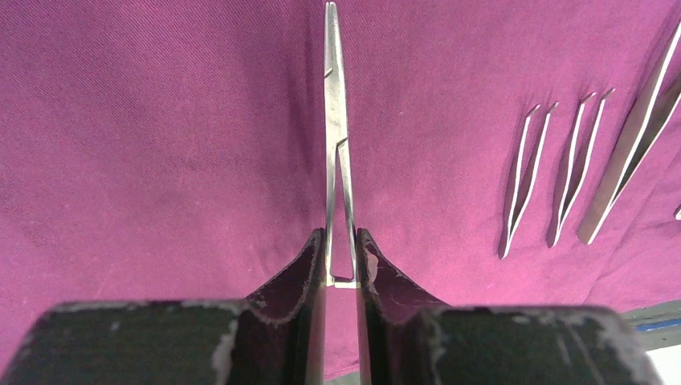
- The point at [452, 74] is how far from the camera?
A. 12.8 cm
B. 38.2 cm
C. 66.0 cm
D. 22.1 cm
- A
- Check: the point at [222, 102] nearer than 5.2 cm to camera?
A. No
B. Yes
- A
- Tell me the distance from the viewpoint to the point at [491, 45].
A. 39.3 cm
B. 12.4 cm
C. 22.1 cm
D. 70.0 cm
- B
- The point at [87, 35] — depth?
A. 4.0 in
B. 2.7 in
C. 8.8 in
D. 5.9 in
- A
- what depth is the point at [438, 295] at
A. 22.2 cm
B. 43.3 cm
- A
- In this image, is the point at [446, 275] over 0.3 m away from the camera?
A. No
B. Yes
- A
